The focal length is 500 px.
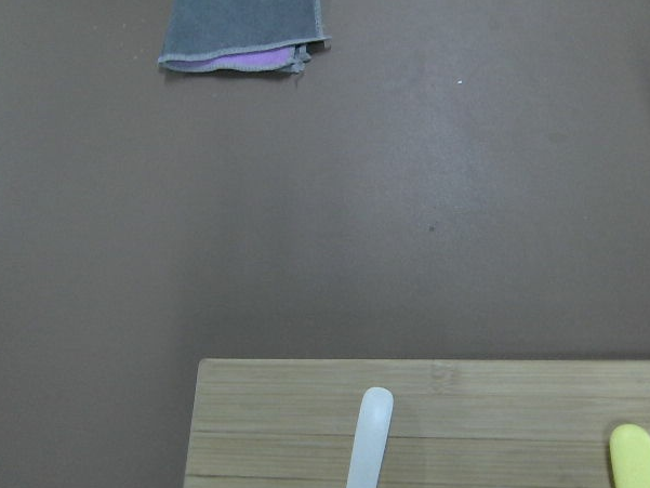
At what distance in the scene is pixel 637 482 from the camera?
0.24 meters

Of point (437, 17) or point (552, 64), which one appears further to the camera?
point (437, 17)

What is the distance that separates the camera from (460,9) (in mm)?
399

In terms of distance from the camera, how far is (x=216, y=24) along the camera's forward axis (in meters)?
0.41

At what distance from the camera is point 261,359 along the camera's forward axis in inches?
11.68

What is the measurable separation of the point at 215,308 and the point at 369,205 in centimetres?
12.4

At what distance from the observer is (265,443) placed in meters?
0.28

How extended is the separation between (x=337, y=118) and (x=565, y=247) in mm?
182

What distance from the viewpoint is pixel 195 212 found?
35.8cm

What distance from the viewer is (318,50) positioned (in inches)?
15.75

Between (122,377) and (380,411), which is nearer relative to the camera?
(380,411)

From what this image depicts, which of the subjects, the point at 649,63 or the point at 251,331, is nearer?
the point at 251,331

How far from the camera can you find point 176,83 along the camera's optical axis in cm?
40.4

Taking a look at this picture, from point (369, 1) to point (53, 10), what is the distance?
28.5cm

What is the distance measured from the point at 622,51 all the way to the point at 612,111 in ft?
0.19

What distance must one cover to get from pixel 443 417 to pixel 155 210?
23.9 cm

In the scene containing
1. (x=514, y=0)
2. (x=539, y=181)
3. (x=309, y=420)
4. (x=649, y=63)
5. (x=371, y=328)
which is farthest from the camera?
(x=514, y=0)

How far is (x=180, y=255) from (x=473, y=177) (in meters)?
0.21

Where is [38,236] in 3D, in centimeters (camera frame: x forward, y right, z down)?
(36.5, -20.7, -0.6)

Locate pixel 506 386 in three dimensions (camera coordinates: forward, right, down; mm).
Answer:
(274, 100, 78)

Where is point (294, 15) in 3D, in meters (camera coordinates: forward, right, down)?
(0.405, -0.025, -0.186)

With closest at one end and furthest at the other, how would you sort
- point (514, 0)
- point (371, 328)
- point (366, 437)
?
point (366, 437) → point (371, 328) → point (514, 0)

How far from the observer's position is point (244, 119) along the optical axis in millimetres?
383
